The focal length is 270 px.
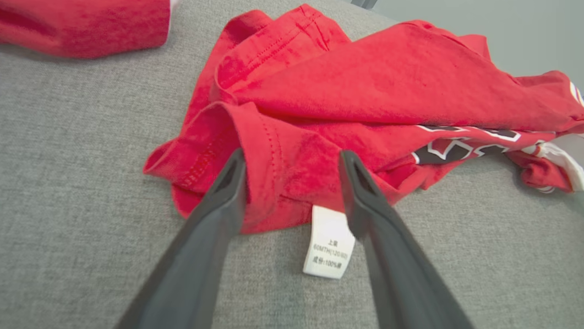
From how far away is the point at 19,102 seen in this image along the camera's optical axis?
0.111m

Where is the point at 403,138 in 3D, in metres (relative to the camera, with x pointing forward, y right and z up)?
(0.150, 0.062, 0.015)

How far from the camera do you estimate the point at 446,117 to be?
0.160 metres

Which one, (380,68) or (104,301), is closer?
(104,301)

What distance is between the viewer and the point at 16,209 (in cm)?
9.6

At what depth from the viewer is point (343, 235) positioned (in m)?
0.131

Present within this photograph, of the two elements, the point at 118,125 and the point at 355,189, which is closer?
the point at 355,189

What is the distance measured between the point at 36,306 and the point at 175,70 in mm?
122

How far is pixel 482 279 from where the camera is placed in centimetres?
16.9

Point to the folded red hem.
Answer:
(267, 174)

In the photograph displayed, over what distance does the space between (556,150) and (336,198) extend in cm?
19.5

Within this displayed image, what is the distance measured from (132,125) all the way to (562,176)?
0.985ft

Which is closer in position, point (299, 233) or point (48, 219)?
point (48, 219)

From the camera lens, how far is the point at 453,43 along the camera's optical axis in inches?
6.58

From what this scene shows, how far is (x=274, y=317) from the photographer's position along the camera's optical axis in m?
0.117

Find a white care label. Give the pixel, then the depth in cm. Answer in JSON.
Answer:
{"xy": [330, 249], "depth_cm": 12.8}

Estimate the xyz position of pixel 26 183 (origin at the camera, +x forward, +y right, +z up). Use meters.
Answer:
(0.100, -0.105, -0.008)

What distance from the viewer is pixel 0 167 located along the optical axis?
0.324 ft

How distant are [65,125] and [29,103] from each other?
0.064ft
